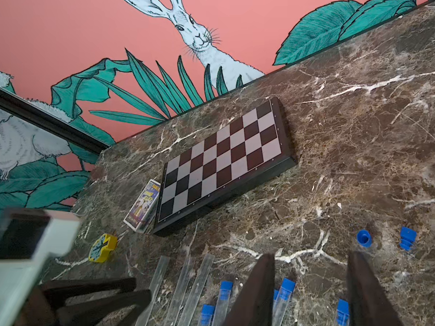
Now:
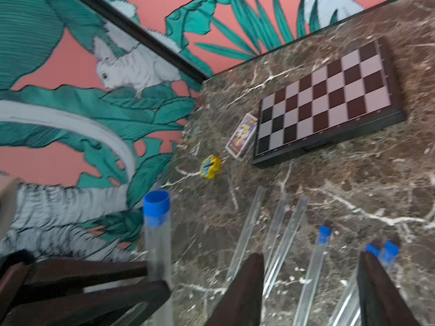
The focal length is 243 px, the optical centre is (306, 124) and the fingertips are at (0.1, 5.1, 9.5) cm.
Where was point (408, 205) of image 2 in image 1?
[300, 239]
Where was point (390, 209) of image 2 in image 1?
[287, 247]
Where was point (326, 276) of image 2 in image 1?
out of view
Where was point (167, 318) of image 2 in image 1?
out of view
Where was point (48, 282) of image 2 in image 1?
out of view
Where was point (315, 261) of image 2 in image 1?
[217, 322]
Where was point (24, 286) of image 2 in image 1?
out of view
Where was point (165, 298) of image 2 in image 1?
out of view
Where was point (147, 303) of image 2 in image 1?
out of view
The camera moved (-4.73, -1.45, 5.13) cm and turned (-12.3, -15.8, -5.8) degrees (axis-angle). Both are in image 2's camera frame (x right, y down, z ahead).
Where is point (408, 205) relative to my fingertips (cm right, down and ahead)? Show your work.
Match in image 1: (300, 239)
Lens distortion: small
Without the rotation = (300, 239) rotated by (12.3, 15.8, 5.8) degrees = (358, 184)
Disparity in x = 358 - 408 = -50 px
Pixels from centre = 358 - 306 = 52 px
Depth = (focal length * move right - pixels from centre * move ahead) / disparity = (243 * (-4.73) - 52 * 5.13) / (-50) = (-1149.39 - 266.76) / (-50) = -1416.15 / (-50) = 28.3 cm
Right of the camera ≈ 11.8 cm
Down from the camera ≈ 8.8 cm
Offset = (right, down, depth) - fingertips = (11.8, 8.8, 28.3) - (0.1, 5.1, 9.5) = (11.7, 3.7, 18.8) cm
Would closing now pinch that exact spot? no
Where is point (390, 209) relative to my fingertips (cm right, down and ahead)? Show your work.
Match in image 1: (287, 247)
Lens distortion: small
Without the rotation = (287, 247) rotated by (12.3, 15.8, 5.8) degrees = (345, 189)
Disparity in x = 345 - 390 = -45 px
Pixels from centre = 345 - 306 = 39 px
Depth = (focal length * move right - pixels from centre * move ahead) / disparity = (243 * (-4.73) - 39 * 5.13) / (-45) = (-1149.39 - 200.07) / (-45) = -1349.46 / (-45) = 30.0 cm
Right of the camera ≈ 10.3 cm
Down from the camera ≈ 9.8 cm
Offset = (right, down, depth) - fingertips = (10.3, 9.8, 30.0) - (0.1, 5.1, 9.5) = (10.2, 4.7, 20.5) cm
Would closing now pinch that exact spot? no
